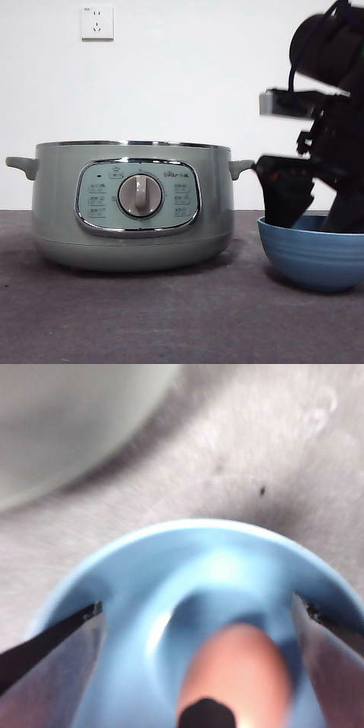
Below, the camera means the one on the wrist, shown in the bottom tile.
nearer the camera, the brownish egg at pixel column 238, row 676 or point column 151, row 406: The brownish egg at pixel column 238, row 676
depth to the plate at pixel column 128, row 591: 14 cm
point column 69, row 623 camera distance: 11 cm
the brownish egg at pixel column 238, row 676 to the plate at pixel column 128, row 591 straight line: 5 cm
